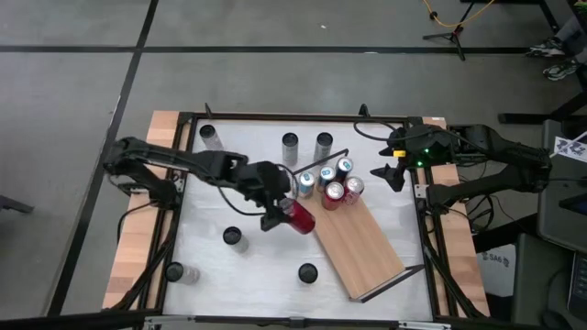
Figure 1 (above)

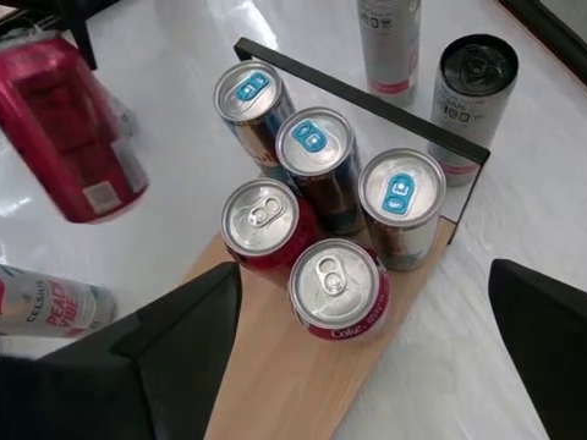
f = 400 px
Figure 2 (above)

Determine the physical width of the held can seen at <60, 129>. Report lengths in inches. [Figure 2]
Roughly 2.7 in.
